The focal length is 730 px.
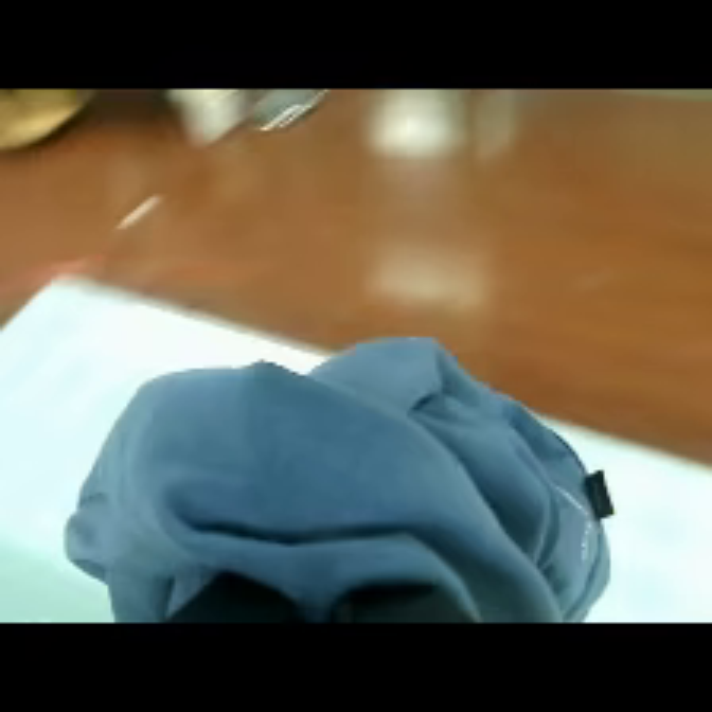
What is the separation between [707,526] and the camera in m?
0.684

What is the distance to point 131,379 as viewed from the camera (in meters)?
0.937

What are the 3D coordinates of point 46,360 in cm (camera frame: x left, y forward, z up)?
(35.6, 98.6, 4.7)

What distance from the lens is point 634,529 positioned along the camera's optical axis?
69.2 centimetres

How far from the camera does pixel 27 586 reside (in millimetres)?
768

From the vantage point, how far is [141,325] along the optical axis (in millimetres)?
999

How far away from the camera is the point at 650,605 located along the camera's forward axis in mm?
644

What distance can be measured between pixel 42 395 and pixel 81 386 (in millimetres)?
51

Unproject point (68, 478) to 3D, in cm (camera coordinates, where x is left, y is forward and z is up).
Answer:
(28.1, 85.2, -9.7)

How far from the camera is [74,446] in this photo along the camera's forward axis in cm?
88.2

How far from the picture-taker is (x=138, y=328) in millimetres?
996

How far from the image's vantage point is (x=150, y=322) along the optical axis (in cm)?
100.2

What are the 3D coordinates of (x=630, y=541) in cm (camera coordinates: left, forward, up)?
(-30.1, 68.4, -13.7)
